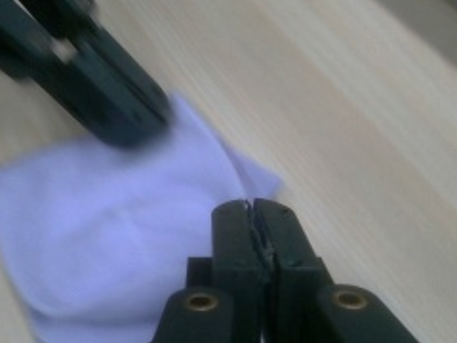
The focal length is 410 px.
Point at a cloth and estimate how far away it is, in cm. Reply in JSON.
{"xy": [94, 235], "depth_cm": 13.5}
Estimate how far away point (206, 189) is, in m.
0.135
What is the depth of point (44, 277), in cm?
13.6
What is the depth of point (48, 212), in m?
0.148
